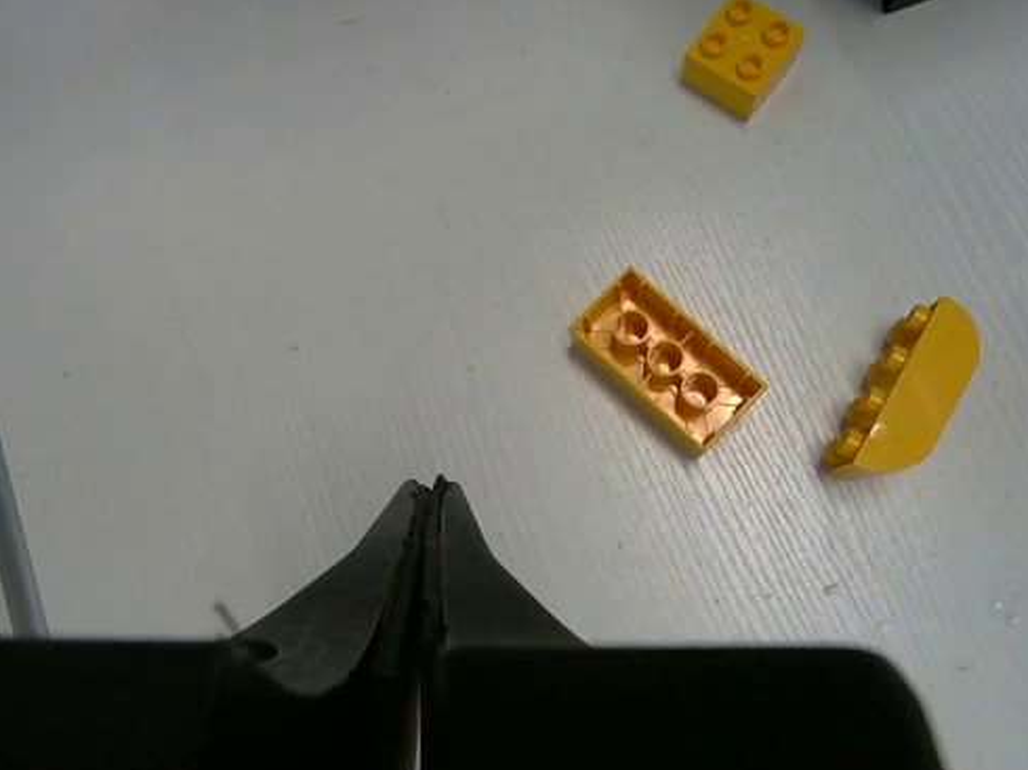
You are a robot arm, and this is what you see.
Depth reading at the yellow brick at (745, 51)? Tell me briefly.
Roughly 302 mm from the viewpoint.

Please work out how wide the yellow brick at (745, 51) is. Tell me briefly.
About 33 mm, judging by the image.

